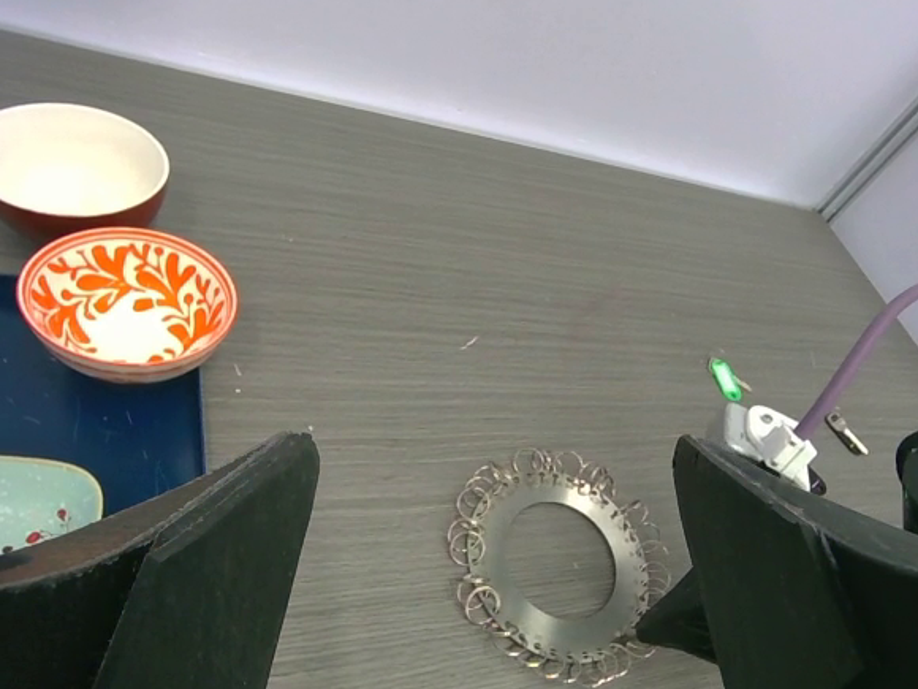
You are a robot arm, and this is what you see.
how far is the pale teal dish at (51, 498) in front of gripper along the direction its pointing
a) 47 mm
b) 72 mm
b) 72 mm
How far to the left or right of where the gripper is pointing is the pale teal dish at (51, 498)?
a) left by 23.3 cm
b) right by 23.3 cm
a) left by 23.3 cm
